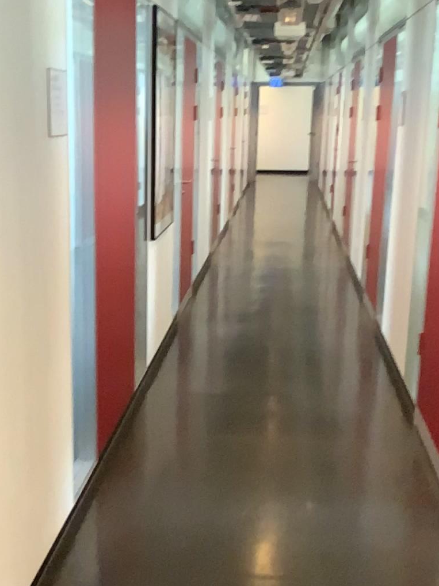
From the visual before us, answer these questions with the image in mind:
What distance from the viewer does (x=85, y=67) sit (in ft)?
11.5

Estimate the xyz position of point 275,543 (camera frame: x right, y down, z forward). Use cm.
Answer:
(21, 93, 341)

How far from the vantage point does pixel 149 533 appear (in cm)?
344

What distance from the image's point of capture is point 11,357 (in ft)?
8.54

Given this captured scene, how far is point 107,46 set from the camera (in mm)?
3816

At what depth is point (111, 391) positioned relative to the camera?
13.9 feet

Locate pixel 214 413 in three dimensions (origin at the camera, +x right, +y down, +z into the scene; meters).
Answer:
(-0.02, 0.64, 4.86)

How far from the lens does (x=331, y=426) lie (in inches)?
185

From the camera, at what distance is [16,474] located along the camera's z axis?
268 cm

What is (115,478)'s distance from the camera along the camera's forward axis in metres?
3.95

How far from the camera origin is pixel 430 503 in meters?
3.80

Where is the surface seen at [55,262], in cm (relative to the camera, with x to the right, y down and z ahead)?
(-55, -10, 306)
